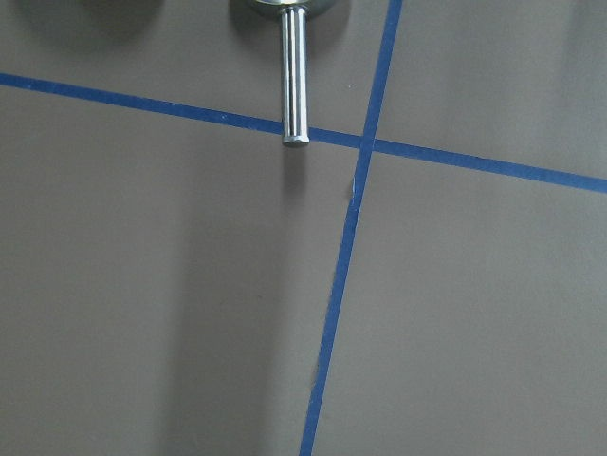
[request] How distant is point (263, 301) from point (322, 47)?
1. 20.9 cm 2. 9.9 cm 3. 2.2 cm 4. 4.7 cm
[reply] 1
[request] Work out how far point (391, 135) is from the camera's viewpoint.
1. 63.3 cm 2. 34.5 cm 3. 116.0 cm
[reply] 2
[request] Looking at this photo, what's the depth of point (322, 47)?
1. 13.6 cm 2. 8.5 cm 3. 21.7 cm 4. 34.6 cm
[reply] 4
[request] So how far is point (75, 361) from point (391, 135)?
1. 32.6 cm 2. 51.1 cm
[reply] 1
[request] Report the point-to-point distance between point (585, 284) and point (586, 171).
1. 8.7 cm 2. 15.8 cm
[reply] 1
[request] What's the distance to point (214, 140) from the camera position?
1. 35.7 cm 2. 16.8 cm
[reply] 1
